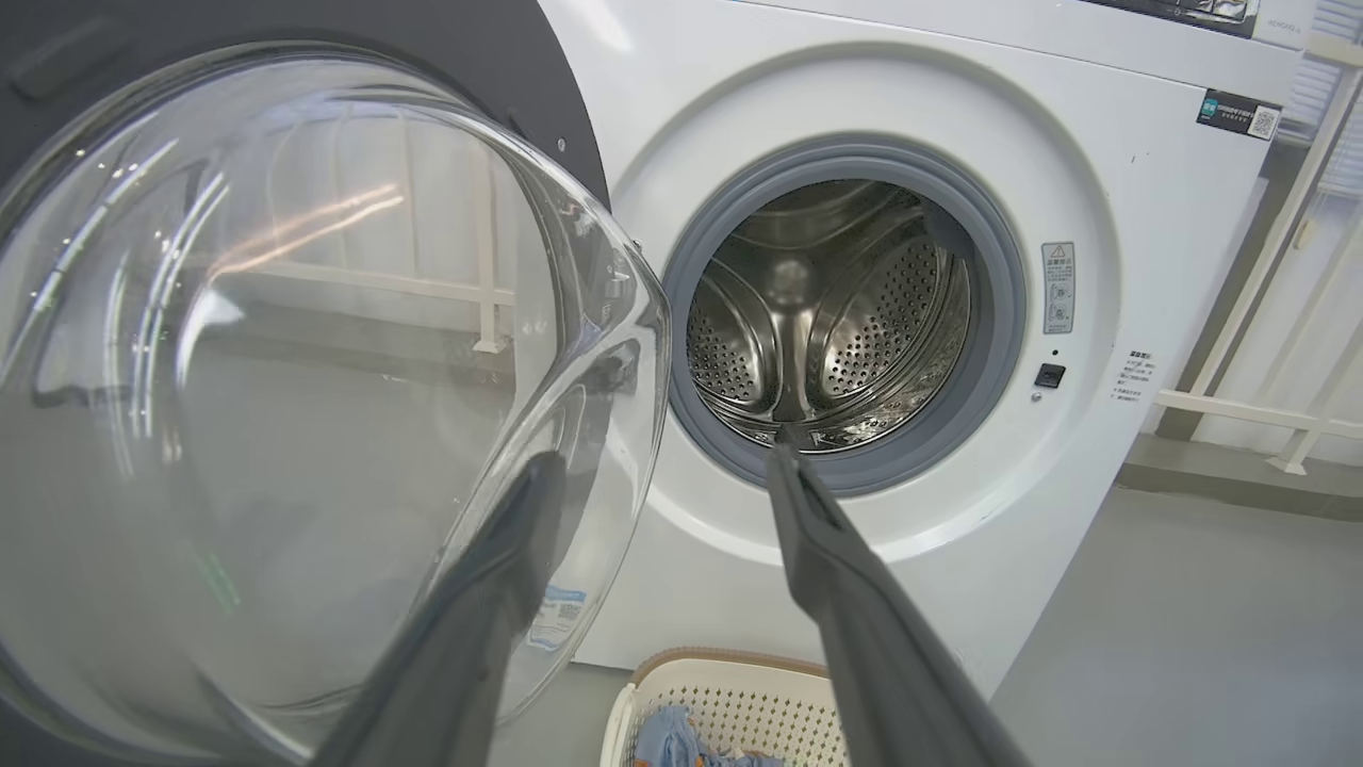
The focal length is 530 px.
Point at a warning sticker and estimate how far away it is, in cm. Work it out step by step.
Position in the image: (1057, 251)
Edges: (1058, 243), (1060, 332)
Size in the image = sqrt((1060 - 1058)^2 + (332 - 243)^2) = 89 px
Physical size: about 7.6 cm
Distance from the camera = focal length * physical size / size in the image = 530 * 7.6 / 89 = 45.3 cm
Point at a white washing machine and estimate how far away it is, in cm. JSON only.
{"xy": [1048, 126], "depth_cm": 37.9}
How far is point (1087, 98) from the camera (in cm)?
36.6
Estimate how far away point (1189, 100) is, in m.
0.360
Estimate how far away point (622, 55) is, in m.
0.371
